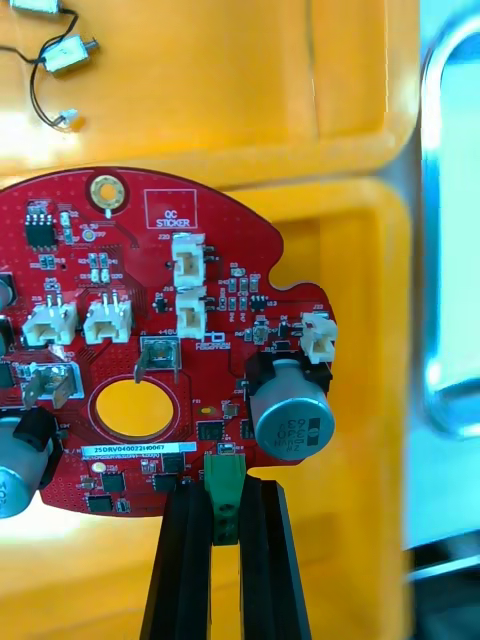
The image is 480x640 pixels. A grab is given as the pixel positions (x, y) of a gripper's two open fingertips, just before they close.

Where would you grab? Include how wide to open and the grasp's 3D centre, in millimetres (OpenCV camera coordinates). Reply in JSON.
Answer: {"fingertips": [[54, 20], [88, 91]], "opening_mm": 34, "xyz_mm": [-80, -128, 196]}

